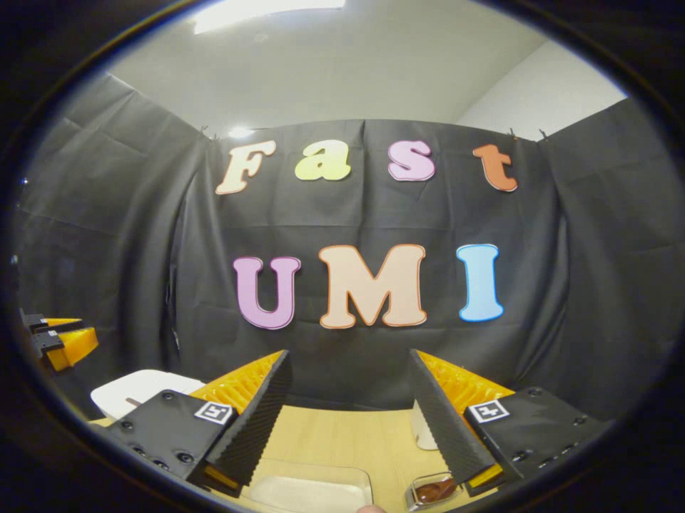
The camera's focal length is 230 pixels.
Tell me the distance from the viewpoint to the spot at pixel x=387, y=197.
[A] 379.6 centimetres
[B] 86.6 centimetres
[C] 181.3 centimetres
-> [B] 86.6 centimetres
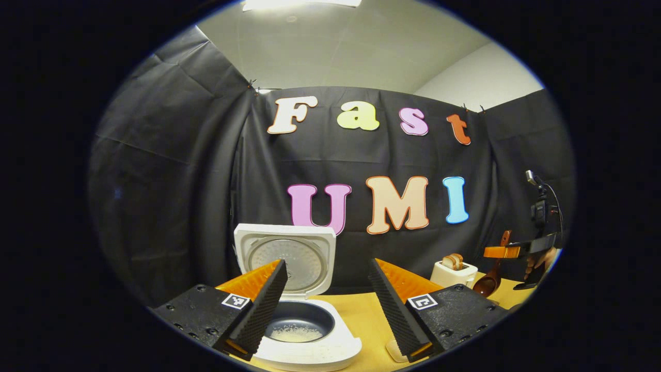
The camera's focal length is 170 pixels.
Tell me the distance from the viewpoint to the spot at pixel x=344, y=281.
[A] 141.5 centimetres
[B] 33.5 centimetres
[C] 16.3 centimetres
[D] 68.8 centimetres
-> [D] 68.8 centimetres
